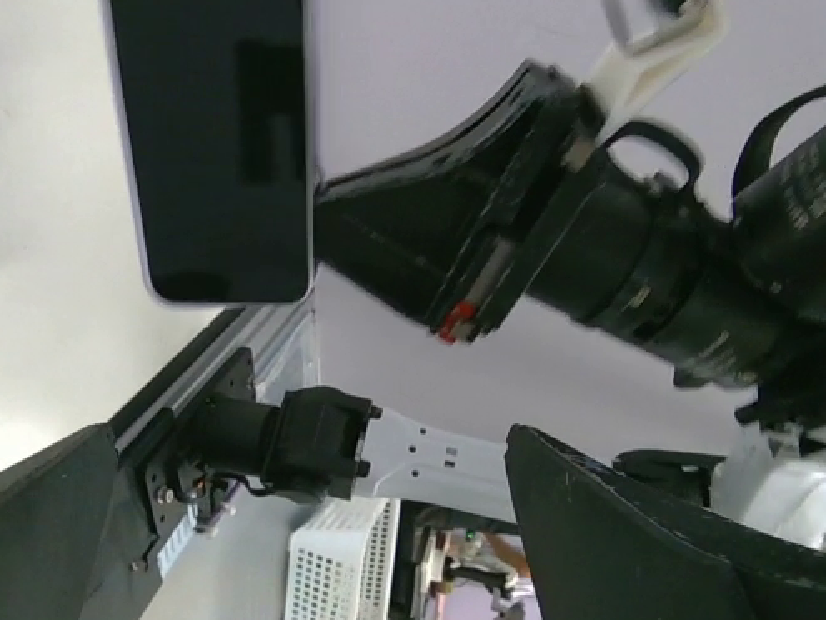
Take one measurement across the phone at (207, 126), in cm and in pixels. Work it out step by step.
Actual size ≈ 6.9 cm
Opposite edges: (127, 130), (308, 122)
Size in pixels = √((308 - 127)² + (130 - 122)²) = 181 px
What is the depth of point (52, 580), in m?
0.11
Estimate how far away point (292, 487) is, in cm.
50.1
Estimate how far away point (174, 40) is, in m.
0.23
